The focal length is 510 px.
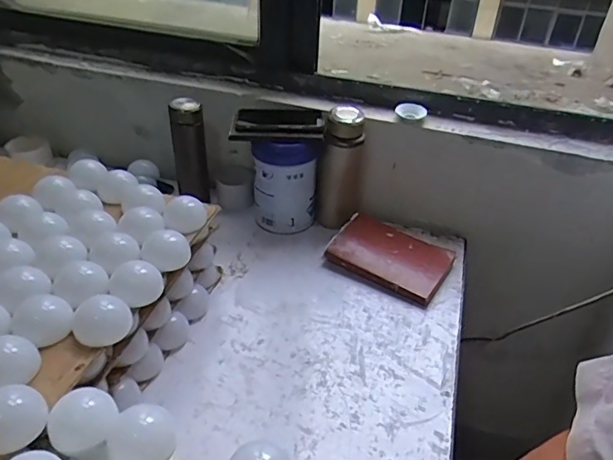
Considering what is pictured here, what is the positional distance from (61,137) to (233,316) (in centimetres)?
66.7

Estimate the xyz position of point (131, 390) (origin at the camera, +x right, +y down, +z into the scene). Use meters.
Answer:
(-0.239, 0.220, 0.702)

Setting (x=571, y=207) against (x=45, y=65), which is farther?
(x=45, y=65)

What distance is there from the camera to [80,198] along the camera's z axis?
79.2 cm

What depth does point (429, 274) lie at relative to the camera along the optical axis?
0.914 metres

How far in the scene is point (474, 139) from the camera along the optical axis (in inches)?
36.82

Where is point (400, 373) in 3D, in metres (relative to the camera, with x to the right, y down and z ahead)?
(0.142, 0.216, 0.758)

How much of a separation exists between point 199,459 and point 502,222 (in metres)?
0.704

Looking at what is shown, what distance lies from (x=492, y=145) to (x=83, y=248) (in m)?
0.715

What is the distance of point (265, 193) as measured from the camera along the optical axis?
97.7 cm

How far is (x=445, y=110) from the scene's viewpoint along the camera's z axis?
37.49 inches

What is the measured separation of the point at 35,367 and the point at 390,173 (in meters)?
0.691

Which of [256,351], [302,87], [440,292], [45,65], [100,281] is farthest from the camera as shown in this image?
[45,65]

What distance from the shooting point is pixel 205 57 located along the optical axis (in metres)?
1.063

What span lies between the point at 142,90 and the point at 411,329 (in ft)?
2.448

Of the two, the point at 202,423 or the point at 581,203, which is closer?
the point at 202,423

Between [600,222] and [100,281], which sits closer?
[100,281]

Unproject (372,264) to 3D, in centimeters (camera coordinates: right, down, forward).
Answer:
(12.1, 6.3, 91.8)

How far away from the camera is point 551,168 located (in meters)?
0.914

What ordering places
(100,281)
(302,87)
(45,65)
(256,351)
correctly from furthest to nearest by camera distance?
(45,65)
(302,87)
(256,351)
(100,281)

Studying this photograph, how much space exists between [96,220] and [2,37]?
0.715 m

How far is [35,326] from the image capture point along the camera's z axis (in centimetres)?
59.4

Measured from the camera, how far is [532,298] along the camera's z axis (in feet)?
3.393
